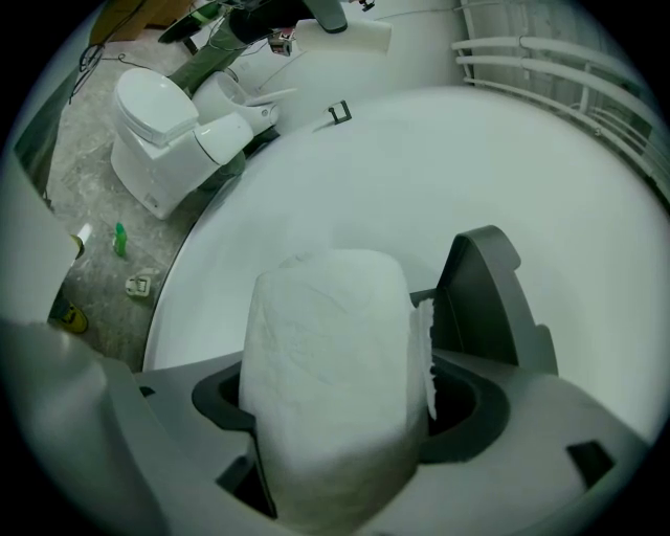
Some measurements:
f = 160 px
- Give me the range from the camera to the white wall at (419,169).
- about 257 mm
- Taking 300 mm as the threshold, is pixel (348,143) beyond it from the camera? True or false?
- true
- pixel (459,324) further than 90 mm from cam
True or false?
- true
- Guess how far pixel (393,247) is from the lens.
- about 199 mm
- Does pixel (269,133) fall at a range of less than 2400 mm from the camera? True or false?
- true
